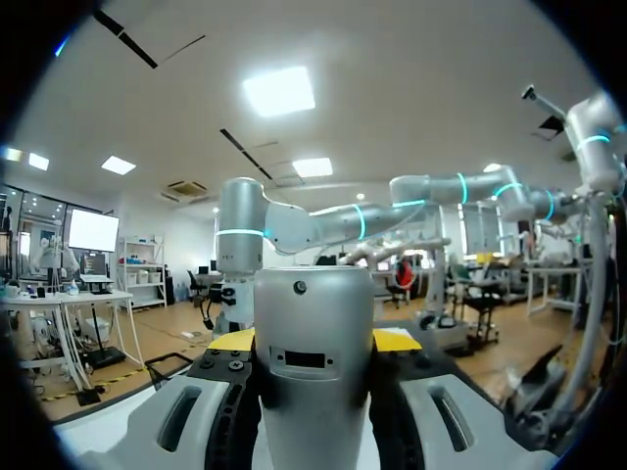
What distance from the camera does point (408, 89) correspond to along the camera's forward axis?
1517 mm

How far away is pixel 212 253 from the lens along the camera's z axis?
229.18 inches

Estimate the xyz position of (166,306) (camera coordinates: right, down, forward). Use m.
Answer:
(-3.476, 1.479, 3.634)

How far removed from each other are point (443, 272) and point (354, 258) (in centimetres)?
110.5

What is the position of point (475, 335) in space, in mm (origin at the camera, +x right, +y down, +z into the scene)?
(1738, 1031, 1632)

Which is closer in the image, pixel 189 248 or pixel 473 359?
pixel 473 359

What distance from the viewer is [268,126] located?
2174 millimetres

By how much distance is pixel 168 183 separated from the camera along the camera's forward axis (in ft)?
10.448

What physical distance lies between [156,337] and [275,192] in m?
3.552

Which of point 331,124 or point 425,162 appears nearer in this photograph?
point 331,124

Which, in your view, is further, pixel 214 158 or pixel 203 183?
pixel 203 183

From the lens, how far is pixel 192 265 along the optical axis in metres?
5.121

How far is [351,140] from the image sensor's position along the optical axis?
2588 mm

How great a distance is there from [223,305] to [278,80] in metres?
1.874

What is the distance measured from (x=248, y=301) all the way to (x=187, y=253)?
19.038ft

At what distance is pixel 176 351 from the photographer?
1.745 metres

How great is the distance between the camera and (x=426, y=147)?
2613mm
